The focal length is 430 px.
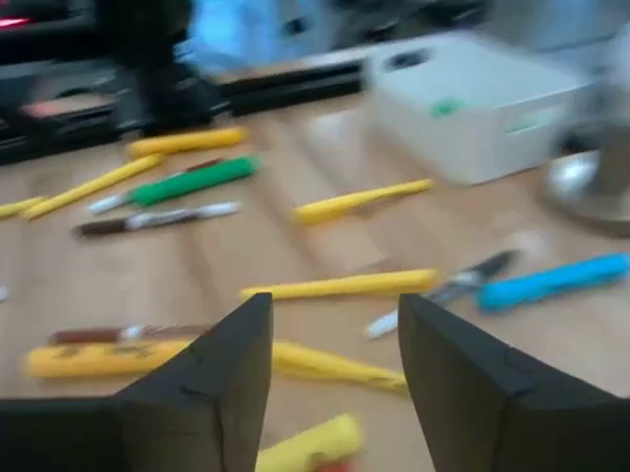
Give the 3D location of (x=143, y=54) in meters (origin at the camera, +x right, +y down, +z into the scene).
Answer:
(-0.183, -0.194, 0.447)

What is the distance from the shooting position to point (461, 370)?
2.98 inches

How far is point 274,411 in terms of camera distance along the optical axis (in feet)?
0.765

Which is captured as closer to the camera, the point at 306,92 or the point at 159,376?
the point at 159,376

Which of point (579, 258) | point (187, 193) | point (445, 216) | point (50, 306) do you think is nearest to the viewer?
point (50, 306)

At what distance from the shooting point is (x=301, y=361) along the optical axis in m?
0.248

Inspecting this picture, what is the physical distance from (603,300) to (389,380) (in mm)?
165

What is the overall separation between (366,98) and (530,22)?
3.998 meters

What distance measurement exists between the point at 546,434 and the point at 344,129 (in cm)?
47.0

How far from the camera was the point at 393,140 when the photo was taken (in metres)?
0.474

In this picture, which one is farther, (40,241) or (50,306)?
(40,241)

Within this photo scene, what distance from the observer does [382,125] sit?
48.8cm

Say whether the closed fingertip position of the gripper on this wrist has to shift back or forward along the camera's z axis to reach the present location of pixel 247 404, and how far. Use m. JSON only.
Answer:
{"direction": "back", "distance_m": 0.038}

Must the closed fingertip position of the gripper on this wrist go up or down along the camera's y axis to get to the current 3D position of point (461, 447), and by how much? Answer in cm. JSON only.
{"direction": "down", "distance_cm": 1.9}

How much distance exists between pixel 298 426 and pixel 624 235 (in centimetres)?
29.2

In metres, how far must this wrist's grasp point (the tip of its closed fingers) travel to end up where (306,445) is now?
0.125

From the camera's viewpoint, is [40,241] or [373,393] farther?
[40,241]

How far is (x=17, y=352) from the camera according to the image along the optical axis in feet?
0.863

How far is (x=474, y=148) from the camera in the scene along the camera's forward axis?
1.234 ft

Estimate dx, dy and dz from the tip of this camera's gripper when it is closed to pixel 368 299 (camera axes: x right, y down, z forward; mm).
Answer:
(30, 25, 186)

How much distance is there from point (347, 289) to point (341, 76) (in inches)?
15.56

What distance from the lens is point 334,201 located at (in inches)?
14.40

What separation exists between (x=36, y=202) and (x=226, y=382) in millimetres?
409

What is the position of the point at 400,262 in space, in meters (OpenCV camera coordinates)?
(0.064, 0.020, 0.324)

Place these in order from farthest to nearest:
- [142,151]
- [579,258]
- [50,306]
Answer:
[142,151] > [579,258] > [50,306]

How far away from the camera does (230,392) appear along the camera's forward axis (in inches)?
2.37

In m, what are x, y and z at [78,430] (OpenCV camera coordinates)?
(-0.019, 0.016, 0.034)
